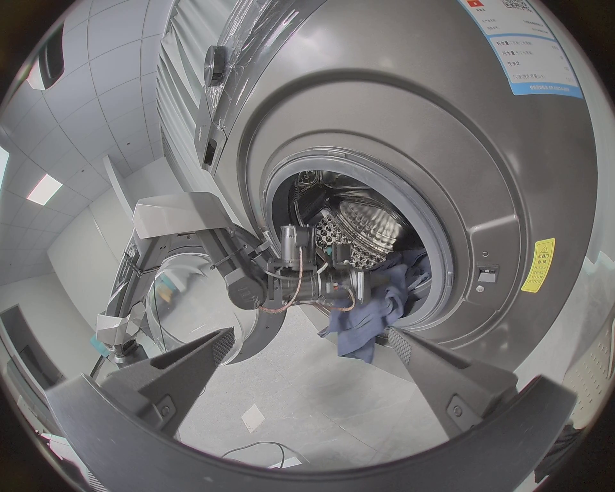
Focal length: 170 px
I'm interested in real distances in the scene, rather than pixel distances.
**How long would a straight line from point 419,305 to point 222,105 be? No need to be exact.**
41 cm

**Camera distance of point 222,105? No need to be exact.**
18 cm

**How far does point 259,375 lie from the point of view of this shot? No need to be exact.**
61 cm

**distance from point 340,384 to point 276,316? No need to be exact.**
34 cm

**What depth does the camera see point 340,384 at? No need to be exact.**
46 cm

